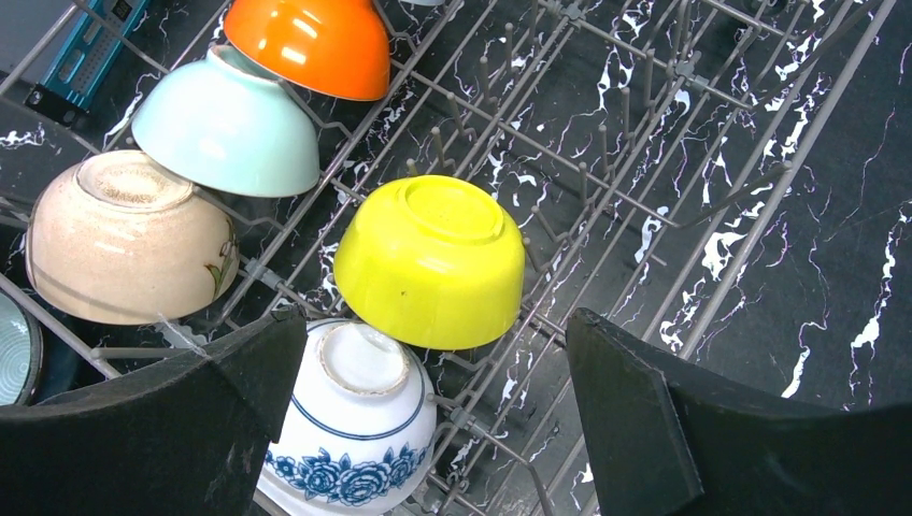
* **the dish rack at pixel <656, 96> ahead of fingertips along the tool axis:** 27.8cm
* **the dish rack at pixel <656, 96> side-to-side offset relative to the gripper:** right 18.2cm
* **the white bowl at pixel <346, 467> z distance from camera:** 21.4cm
* **distance from fingertips to the yellow bowl at pixel <428, 263>:** 8.0cm
* **side offset from the fingertips to the white bowl at pixel <346, 467>:** left 4.3cm
* **end effector approach offset of the orange bowl at pixel <314, 40>:** 21.5cm
